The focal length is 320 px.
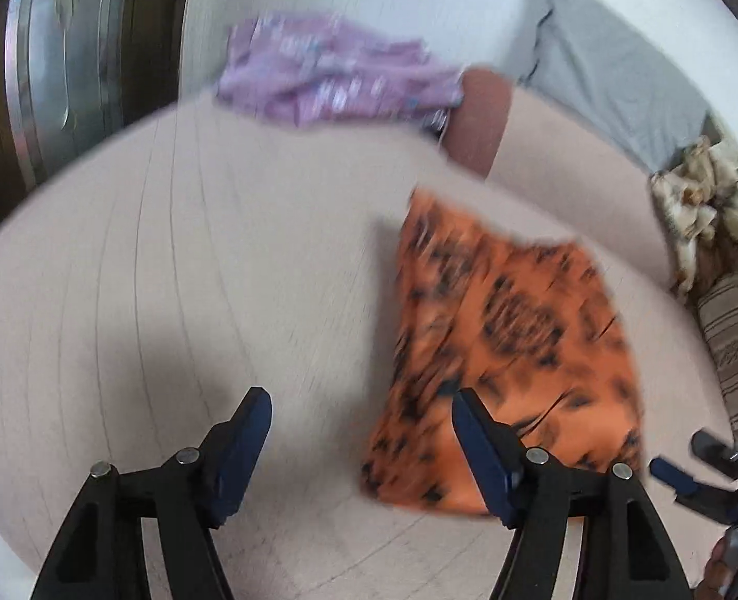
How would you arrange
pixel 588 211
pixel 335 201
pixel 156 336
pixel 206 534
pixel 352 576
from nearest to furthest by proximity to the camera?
pixel 206 534 < pixel 352 576 < pixel 156 336 < pixel 335 201 < pixel 588 211

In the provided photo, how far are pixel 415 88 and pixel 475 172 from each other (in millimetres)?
176

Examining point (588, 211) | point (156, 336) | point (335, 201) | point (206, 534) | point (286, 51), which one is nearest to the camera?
point (206, 534)

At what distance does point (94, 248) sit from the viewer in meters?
0.184

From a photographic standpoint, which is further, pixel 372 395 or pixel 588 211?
pixel 588 211

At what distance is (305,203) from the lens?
29.0 centimetres

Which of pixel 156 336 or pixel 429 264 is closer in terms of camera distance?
pixel 156 336

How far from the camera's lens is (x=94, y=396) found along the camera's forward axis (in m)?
0.122

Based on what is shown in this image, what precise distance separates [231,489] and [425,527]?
123 millimetres

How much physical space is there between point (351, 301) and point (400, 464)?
12.4 centimetres

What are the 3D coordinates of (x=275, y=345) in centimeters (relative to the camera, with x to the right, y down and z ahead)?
(-5.6, 2.7, 18.5)

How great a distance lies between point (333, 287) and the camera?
23.3 centimetres

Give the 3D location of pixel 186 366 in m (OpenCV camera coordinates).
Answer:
(-0.102, 0.037, 0.156)

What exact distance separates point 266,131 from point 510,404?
430 mm

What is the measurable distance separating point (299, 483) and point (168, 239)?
7.87 inches

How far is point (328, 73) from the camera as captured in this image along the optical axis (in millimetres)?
397

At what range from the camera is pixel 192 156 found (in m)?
0.302

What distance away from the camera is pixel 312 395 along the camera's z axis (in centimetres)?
17.4

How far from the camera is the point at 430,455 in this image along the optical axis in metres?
0.130

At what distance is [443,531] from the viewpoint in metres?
0.140

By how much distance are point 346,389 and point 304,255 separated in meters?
0.114

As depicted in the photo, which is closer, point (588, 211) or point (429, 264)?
point (429, 264)

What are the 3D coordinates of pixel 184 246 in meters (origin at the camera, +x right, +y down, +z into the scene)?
(-0.140, -0.041, 0.212)
